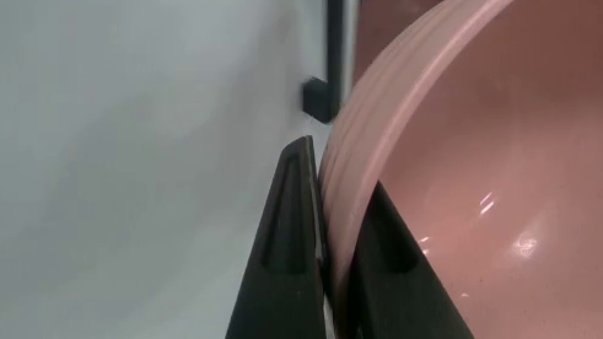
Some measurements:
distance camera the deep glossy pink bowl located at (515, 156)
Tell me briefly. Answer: It's roughly 16.5 cm from the lens.
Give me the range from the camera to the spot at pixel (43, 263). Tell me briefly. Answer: 15.0 cm.
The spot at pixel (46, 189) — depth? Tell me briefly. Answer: I'd say 13.3 cm.
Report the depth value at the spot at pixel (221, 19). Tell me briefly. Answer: About 14.5 cm.
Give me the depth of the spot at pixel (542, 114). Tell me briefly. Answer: Approximately 15.7 cm.
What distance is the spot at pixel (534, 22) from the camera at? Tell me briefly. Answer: Looks like 13.0 cm.
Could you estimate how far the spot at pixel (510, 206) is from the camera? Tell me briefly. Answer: I'd estimate 17.0 cm.
